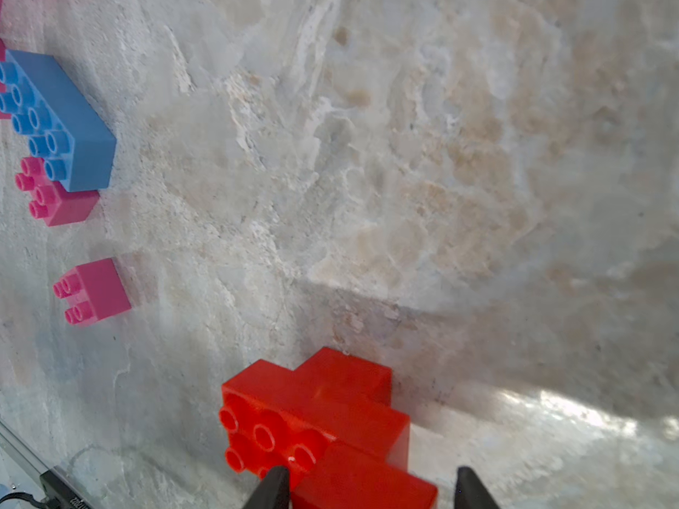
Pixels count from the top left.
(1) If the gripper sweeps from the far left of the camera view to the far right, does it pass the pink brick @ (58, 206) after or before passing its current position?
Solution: before
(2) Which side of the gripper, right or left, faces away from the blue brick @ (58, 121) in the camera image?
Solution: right
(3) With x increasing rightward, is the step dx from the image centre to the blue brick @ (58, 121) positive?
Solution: no
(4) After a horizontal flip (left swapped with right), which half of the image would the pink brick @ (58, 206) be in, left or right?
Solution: right
